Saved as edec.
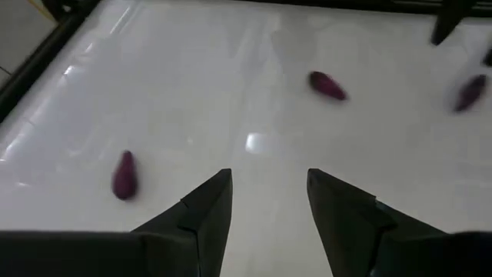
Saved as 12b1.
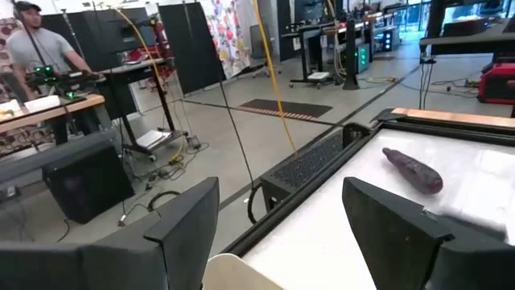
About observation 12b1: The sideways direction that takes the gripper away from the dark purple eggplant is left.
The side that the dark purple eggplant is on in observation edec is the left.
